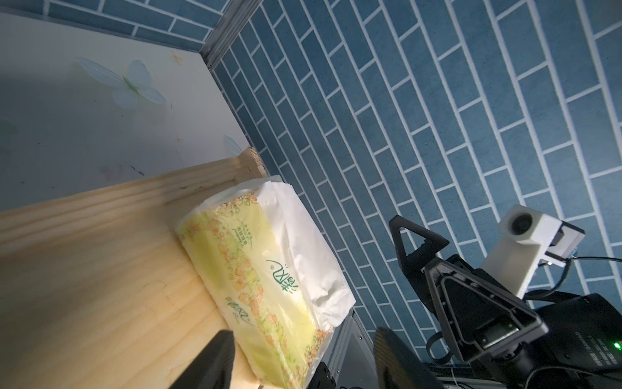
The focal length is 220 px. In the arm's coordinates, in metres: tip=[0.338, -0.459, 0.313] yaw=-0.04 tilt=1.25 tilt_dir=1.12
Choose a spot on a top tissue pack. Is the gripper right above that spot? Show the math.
Top tissue pack: at (255, 269)
Spot straight below the gripper: (201, 342)
Gap right in the image ≈ -0.001 m
Gap up in the image ≈ 0.035 m
Image right, in the arm's axes = (cos(yaw), sin(yaw)) = (cos(-0.04), sin(-0.04)) = (0.999, -0.040)
Image up, in the arm's axes = (-sin(yaw), cos(yaw)) = (0.040, 0.999)
Move = gap right × image right + gap up × image up = -0.001 × (0.999, -0.040) + 0.035 × (0.040, 0.999) = (0.000, 0.035) m
Target = tip + move = (0.338, -0.459) + (0.000, 0.035) = (0.338, -0.424) m
Distance to move = √(0.000² + 0.035²) = 0.035 m
Lined up (within 0.02 m)? 0.035 ≥ 0.02, so no
